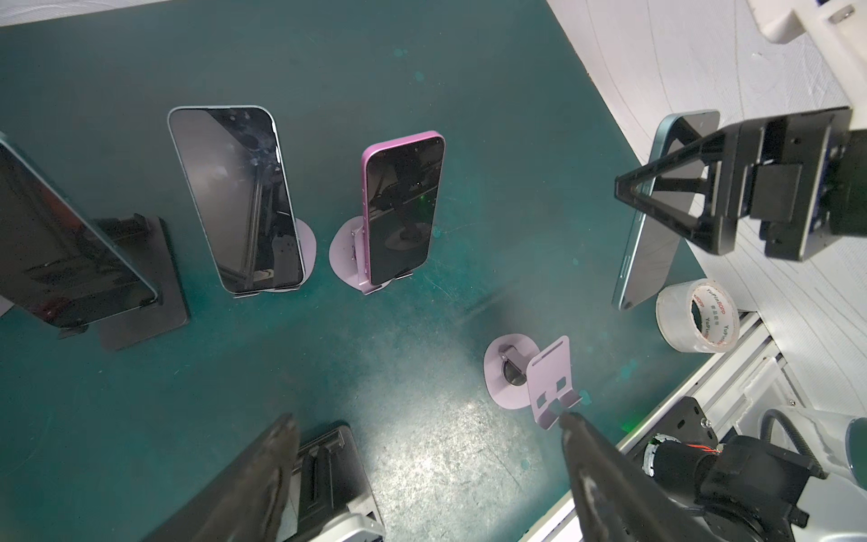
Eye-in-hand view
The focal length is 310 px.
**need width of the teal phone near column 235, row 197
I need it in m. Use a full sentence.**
The real-world width of the teal phone near column 235, row 197 is close to 0.072 m.

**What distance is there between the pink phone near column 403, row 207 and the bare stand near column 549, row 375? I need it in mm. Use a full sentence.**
The pink phone near column 403, row 207 and the bare stand near column 549, row 375 sit about 214 mm from each other.

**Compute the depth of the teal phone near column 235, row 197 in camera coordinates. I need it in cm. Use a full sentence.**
The depth of the teal phone near column 235, row 197 is 24.6 cm.

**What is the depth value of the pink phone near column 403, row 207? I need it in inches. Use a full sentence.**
From where the picture was taken, the pink phone near column 403, row 207 is about 10.3 in away.

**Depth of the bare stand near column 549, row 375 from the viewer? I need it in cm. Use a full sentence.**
Looking through the camera, the bare stand near column 549, row 375 is about 30.8 cm away.

